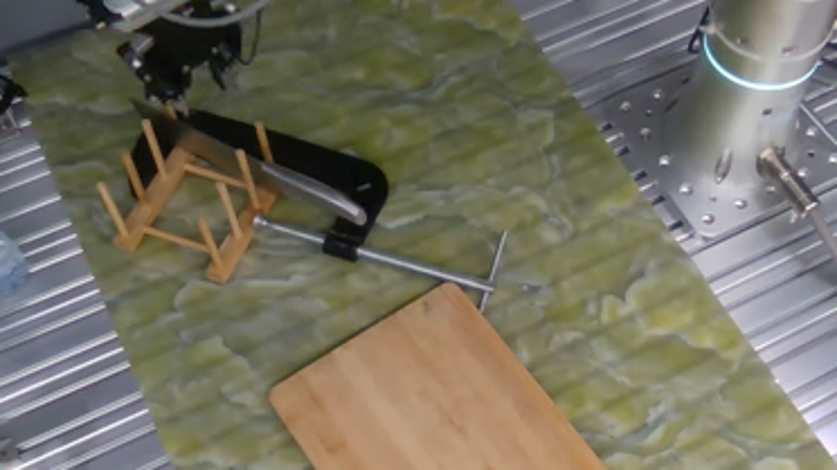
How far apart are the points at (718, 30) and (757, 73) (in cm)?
5.9
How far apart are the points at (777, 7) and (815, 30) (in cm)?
5.7
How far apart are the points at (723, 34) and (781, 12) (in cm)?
7.9
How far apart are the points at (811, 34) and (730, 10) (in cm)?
8.3
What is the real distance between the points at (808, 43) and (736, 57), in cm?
7.1
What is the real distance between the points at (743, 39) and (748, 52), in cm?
1.6
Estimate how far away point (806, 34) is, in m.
1.018
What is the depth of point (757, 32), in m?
1.020
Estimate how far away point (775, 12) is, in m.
0.991
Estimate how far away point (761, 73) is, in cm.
106.3
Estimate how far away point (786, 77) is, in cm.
107.0
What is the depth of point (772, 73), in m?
1.061
